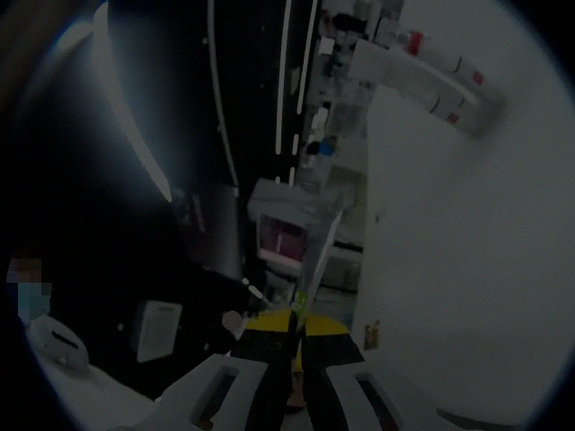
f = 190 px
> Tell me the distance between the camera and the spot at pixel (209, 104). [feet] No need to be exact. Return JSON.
{"estimate_ft": 7}
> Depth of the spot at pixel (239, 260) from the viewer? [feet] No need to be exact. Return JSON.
{"estimate_ft": 3}
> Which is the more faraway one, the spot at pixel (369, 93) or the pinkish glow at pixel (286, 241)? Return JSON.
{"estimate": "spot at pixel (369, 93)"}
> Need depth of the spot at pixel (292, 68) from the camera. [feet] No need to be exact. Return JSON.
{"estimate_ft": 12}
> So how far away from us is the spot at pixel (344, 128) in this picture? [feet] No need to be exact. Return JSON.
{"estimate_ft": 6}
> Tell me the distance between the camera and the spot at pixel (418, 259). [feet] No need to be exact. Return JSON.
{"estimate_ft": 1}
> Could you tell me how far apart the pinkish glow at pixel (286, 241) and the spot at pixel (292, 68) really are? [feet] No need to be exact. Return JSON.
{"estimate_ft": 16}
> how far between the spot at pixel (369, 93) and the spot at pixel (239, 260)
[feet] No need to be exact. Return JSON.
{"estimate_ft": 6}
